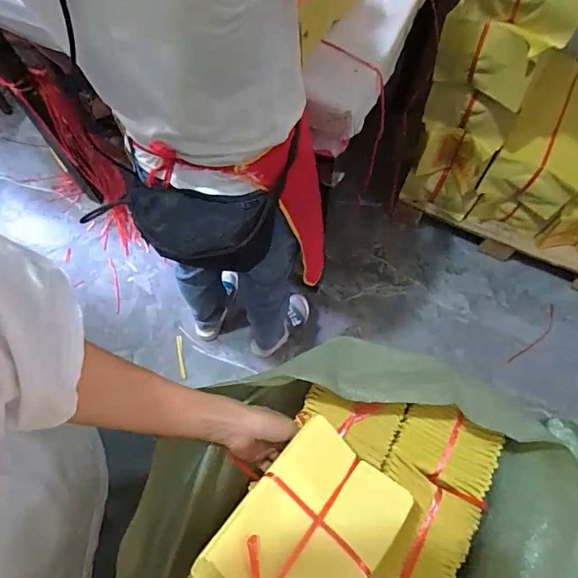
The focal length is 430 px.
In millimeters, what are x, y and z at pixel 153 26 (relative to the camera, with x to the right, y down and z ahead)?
(-124, -239, 390)

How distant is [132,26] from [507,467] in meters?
0.622

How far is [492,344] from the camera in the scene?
4.366ft

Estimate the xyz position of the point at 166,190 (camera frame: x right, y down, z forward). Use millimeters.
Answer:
(-189, -152, 657)

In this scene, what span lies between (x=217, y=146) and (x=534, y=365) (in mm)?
1210

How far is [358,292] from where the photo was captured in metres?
1.400

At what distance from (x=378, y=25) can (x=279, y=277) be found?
0.474 metres

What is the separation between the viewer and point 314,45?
2.291ft

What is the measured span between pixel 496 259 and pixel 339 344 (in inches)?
44.19

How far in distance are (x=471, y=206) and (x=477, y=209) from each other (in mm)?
57

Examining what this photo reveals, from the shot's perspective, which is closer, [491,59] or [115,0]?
[115,0]

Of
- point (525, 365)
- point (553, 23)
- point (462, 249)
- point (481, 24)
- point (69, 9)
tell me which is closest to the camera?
point (69, 9)

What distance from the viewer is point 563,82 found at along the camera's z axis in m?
1.008

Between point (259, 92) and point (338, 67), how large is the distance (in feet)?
0.929

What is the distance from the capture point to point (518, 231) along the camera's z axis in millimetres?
1351

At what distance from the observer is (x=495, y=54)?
911mm

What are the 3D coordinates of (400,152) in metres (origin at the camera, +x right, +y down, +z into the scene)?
(0.350, -0.429, 1.346)

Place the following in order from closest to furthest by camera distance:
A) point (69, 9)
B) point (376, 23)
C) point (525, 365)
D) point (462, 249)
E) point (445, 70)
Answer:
point (69, 9), point (376, 23), point (445, 70), point (525, 365), point (462, 249)

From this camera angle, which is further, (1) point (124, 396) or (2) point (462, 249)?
(2) point (462, 249)

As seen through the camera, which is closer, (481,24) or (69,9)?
(69,9)

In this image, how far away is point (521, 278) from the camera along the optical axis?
55.31 inches

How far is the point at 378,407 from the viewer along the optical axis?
0.529 metres

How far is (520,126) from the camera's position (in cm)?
109.3
